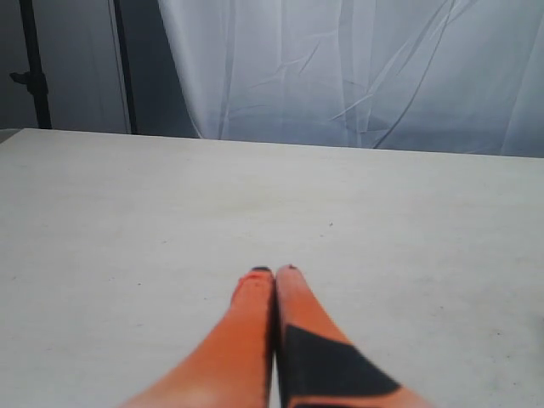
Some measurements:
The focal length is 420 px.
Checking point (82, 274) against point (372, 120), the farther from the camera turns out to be point (372, 120).
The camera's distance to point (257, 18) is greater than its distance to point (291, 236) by 21.6 cm.
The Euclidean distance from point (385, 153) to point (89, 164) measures 44.8 cm.
